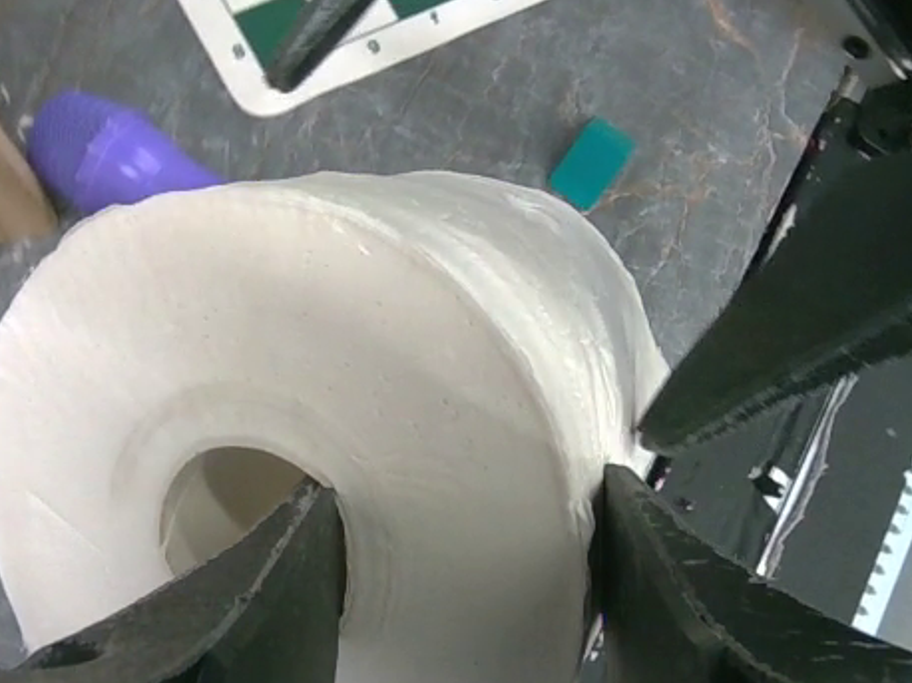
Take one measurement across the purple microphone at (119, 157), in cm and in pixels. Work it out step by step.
True size ≈ 4.9 cm
Endpoints: (74, 211), (150, 122)
Size in the image = sqrt((150 - 74)^2 + (211 - 122)^2) = 117 px
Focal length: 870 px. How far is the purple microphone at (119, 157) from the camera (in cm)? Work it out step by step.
Distance = focal length * true size / size in the image = 870 * 4.9 / 117 = 36.4 cm
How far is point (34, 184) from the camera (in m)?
0.351
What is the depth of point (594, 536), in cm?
12.6
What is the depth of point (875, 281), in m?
0.145
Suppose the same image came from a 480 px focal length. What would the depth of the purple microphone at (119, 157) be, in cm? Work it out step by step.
Distance = focal length * true size / size in the image = 480 * 4.9 / 117 = 20.1 cm
